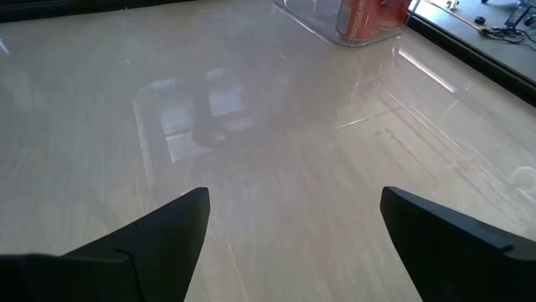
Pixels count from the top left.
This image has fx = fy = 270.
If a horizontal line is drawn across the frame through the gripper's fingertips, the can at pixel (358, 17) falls above it.
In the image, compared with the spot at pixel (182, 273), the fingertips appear higher.
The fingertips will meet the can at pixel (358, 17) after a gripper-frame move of 11.3 cm right, 10.0 cm up and 34.2 cm forward.
